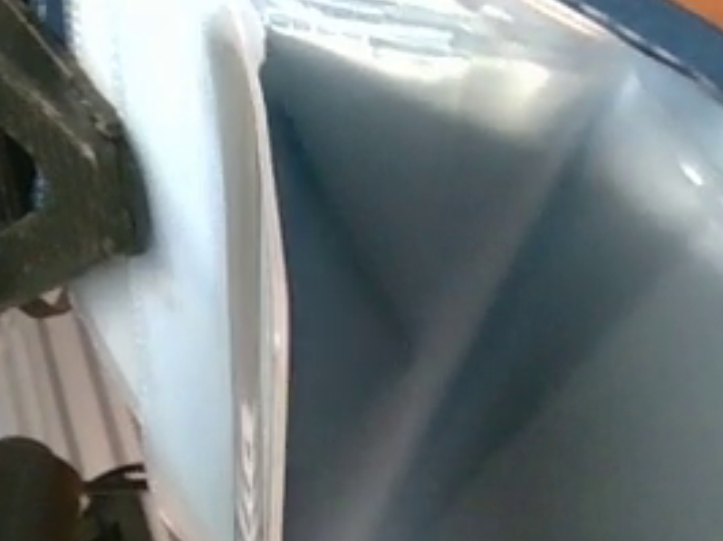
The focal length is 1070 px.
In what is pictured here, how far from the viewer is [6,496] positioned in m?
0.447

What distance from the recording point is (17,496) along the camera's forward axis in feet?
1.472

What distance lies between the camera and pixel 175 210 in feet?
0.406

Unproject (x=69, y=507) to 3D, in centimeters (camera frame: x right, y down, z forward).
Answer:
(-13.3, 10.7, 46.9)

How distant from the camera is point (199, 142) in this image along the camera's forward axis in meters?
0.112

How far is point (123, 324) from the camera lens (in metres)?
0.146

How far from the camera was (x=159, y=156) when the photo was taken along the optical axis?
0.124 metres

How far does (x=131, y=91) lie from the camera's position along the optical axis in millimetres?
127

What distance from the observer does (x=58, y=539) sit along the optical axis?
453 mm

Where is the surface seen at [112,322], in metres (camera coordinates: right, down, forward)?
(-0.035, 0.007, 0.148)

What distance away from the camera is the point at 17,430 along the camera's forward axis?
2.237 ft
